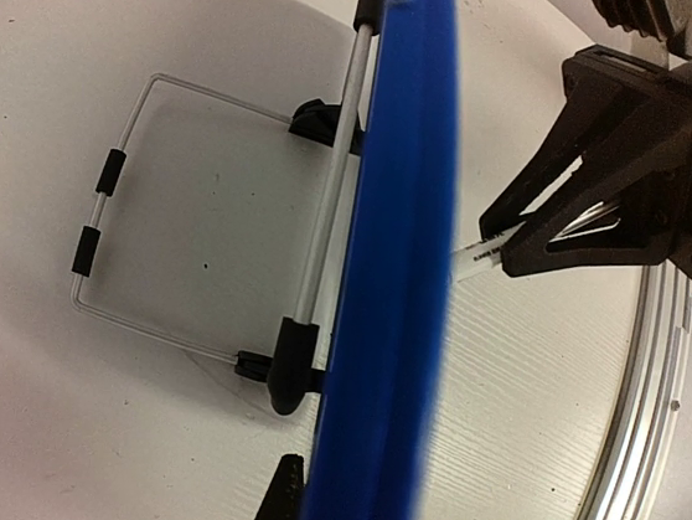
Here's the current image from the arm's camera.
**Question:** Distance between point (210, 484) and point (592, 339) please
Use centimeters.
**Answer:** 31.2 centimeters

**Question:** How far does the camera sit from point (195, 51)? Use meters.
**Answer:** 0.266 meters

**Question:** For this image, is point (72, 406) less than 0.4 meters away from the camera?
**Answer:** Yes

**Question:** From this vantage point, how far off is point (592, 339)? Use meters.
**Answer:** 0.317 meters

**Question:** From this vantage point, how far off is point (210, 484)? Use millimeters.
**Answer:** 203 millimeters

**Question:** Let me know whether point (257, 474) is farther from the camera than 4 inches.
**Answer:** Yes

